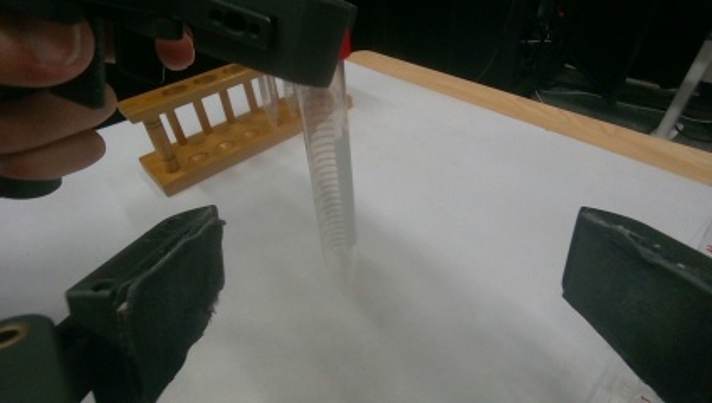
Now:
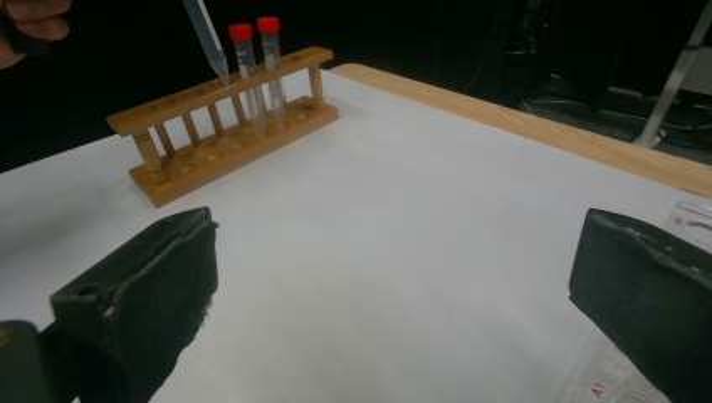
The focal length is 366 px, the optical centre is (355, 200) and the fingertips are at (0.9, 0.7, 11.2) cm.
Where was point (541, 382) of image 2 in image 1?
[567, 387]
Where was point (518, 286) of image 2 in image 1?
[541, 284]
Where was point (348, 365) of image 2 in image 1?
[364, 364]
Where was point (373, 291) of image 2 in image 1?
[389, 287]
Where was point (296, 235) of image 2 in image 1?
[310, 227]
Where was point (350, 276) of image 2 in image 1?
[365, 271]
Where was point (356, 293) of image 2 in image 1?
[372, 288]
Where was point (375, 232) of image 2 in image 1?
[391, 225]
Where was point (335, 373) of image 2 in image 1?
[350, 372]
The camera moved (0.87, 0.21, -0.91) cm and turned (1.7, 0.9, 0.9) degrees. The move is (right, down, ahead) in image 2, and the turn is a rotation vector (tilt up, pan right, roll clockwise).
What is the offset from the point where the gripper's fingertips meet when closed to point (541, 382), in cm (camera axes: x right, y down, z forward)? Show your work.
Same point in image 1: (567, 387)
Lens distortion: small
Without the rotation = (567, 387) rotated by (-1.7, -0.9, -0.9) degrees = (566, 396)
Shift in x = 566 − 541 = 25 px
Pixels from centre = 566 − 355 = 211 px
Depth = (focal length × move right − pixels from centre × move ahead) ÷ shift = (366 × 0.87 − 211 × (-0.91)) ÷ 25 = (318.42 − (-192.01)) ÷ 25 = 510.43 ÷ 25 = 20.4 cm
Right of the camera = (x − centre x) × depth ÷ focal length = (541 − 355) × 20.4 ÷ 366 = 10.4 cm
Down from the camera = (y − centre y) × depth ÷ focal length = (382 − 200) × 20.4 ÷ 366 = 10.1 cm
Offset = (right, down, depth) − fingertips = (10.4, 10.1, 20.4) − (0.9, 0.7, 11.2) = (9.5, 9.4, 9.2) cm
Between the fingers? no
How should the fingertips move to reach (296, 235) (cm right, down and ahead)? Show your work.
Same point in image 1: (310, 227)
Lens distortion: small
Without the rotation = (310, 227) rotated by (-1.7, -0.9, -0.9) degrees = (305, 239)
Shift in x = 305 − 296 = 9 px, too small to triangulate
Depth by eye ≈ 30.7 cm
Right of the camera = (x − centre x) × depth ÷ focal length = (296 − 355) × 30.7 ÷ 366 = -4.9 cm
Down from the camera = (y − centre y) × depth ÷ focal length = (235 − 200) × 30.7 ÷ 366 = 2.9 cm
Offset = (right, down, depth) − fingertips = (-4.9, 2.9, 30.7) − (0.9, 0.7, 11.2) = (-5.8, 2.2, 19.5) cm
Between the fingers? no
